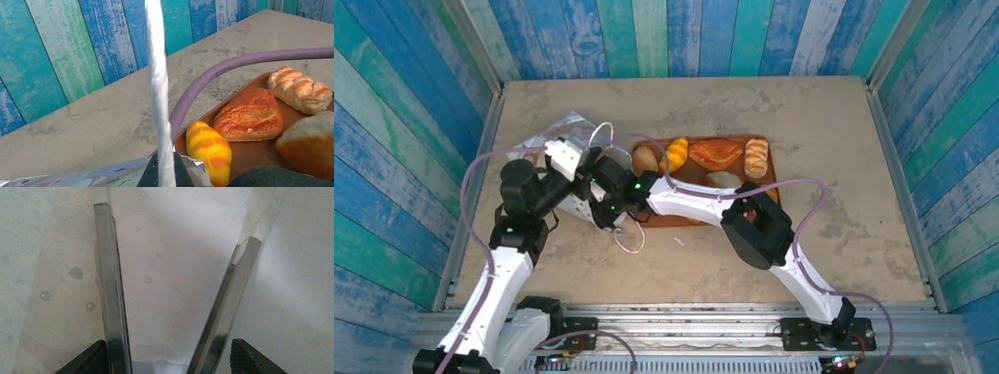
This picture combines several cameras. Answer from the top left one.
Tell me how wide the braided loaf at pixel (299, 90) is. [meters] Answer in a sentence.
The span of the braided loaf at pixel (299, 90) from edge to edge is 0.063 m.

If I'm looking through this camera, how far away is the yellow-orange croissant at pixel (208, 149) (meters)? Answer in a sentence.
The yellow-orange croissant at pixel (208, 149) has a depth from the camera of 0.374 m.

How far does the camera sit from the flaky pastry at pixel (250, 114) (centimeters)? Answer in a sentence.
Relative to the camera, the flaky pastry at pixel (250, 114) sits at a depth of 42.6 cm.

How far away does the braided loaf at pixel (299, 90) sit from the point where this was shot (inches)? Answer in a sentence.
In camera coordinates, the braided loaf at pixel (299, 90) has a depth of 17.8 in.

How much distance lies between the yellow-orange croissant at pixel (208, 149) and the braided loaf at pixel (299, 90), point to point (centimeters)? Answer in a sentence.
Between the yellow-orange croissant at pixel (208, 149) and the braided loaf at pixel (299, 90), the distance is 20.4 cm.

